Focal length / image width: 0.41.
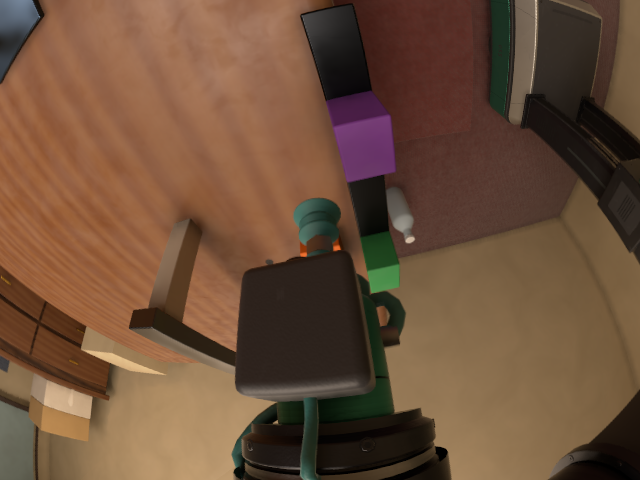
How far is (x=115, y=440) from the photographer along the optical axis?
121.7 cm

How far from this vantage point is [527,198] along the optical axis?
4.305ft

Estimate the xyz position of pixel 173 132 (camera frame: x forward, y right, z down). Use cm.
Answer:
(20.8, -14.1, -10.4)

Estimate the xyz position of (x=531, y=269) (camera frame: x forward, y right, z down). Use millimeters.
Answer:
(1342, 1435, 200)

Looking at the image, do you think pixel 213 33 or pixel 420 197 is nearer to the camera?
pixel 213 33

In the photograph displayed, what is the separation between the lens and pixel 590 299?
104.0 cm

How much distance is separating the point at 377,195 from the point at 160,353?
3.360 feet

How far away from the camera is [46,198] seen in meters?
0.228

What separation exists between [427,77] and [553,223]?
5.491ft

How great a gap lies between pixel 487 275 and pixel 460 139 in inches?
36.53

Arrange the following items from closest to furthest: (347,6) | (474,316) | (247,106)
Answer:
(347,6) → (247,106) → (474,316)

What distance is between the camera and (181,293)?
250 mm

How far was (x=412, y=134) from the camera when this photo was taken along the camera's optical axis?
3.206ft

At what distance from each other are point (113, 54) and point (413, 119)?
102.0 cm

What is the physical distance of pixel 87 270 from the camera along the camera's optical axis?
1.220ft

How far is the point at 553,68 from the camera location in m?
0.476

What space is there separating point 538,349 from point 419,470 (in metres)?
1.709

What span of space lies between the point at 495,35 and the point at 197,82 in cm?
100.6

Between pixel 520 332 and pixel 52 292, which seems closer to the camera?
pixel 52 292

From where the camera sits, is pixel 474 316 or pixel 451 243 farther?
pixel 451 243

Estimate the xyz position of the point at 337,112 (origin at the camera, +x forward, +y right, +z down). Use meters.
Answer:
(0.171, 0.013, -0.092)

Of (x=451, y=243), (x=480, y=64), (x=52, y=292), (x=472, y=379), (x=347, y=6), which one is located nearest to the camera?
(x=347, y=6)

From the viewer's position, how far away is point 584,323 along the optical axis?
38.65 inches
